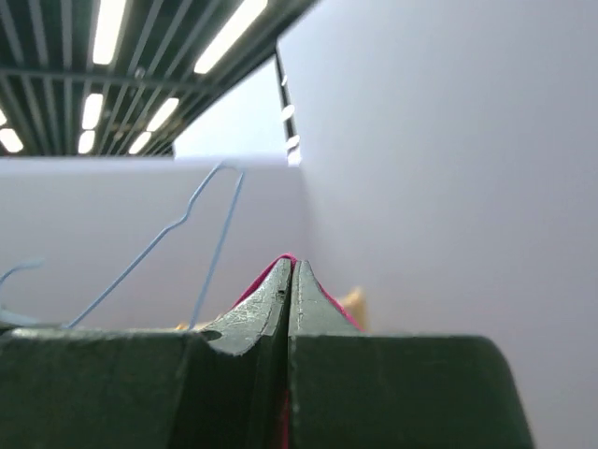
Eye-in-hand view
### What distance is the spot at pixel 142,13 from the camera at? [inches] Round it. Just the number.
113

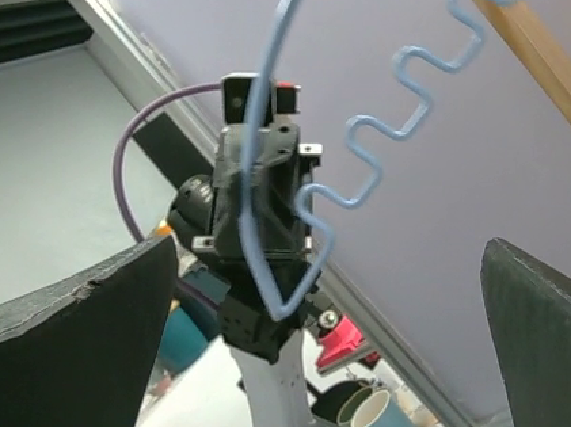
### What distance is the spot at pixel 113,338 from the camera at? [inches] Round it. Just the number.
5

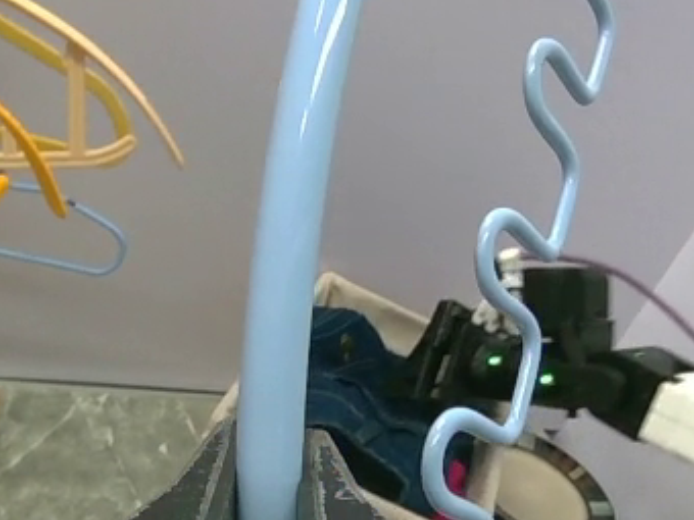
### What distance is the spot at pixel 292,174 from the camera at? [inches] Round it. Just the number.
5

